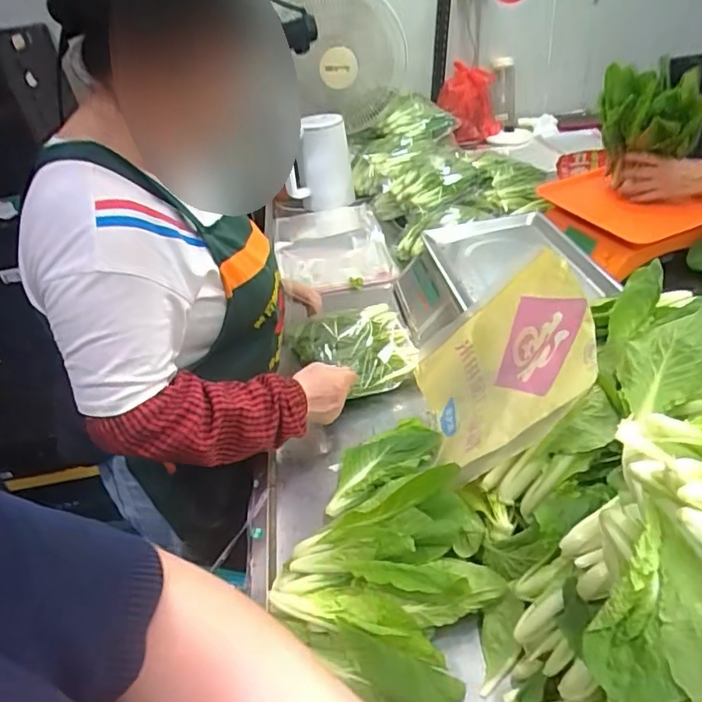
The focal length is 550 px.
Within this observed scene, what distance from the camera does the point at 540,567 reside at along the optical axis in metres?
0.546

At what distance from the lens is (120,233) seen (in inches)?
23.35

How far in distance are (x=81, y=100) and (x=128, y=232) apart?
0.217 m

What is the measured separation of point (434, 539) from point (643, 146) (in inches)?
31.48

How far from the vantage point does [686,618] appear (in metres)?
0.342

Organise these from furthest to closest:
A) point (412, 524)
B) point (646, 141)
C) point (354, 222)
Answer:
point (354, 222), point (646, 141), point (412, 524)

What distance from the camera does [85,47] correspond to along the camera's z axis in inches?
25.10

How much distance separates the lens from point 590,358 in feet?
1.836

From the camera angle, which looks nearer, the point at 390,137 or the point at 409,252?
the point at 409,252

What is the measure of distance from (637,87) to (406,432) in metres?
0.716

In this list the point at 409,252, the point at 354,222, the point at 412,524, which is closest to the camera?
the point at 412,524

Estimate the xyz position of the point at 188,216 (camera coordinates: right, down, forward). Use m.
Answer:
(-0.201, -0.166, 0.686)

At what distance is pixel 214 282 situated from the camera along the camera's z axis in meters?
0.695

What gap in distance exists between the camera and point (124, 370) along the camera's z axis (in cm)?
61.1

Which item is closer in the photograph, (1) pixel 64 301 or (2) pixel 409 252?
(1) pixel 64 301

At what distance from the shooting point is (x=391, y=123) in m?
1.503

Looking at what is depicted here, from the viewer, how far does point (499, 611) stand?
0.566 metres

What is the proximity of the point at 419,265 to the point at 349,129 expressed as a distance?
632 mm

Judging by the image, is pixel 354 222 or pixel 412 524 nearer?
pixel 412 524

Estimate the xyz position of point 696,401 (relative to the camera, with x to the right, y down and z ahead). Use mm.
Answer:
(336, 49, 538)

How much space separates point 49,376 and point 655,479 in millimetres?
1692

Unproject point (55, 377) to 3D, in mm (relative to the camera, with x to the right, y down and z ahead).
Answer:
(-885, 80, 1661)

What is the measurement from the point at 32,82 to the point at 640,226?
137.4cm
